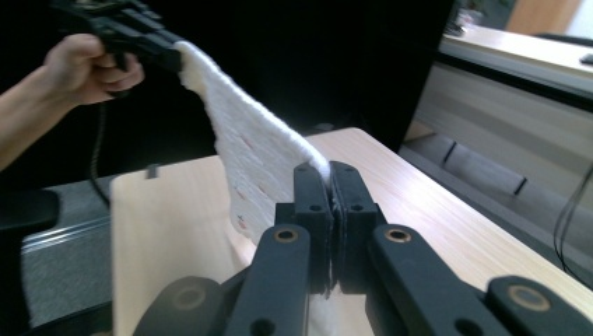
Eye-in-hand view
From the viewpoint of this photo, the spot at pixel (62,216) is 1.4 metres away.
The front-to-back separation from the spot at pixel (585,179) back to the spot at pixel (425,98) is 0.5 metres.
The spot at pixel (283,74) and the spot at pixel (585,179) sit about 1.3 metres from each other.
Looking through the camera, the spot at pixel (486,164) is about 1.9 metres away.
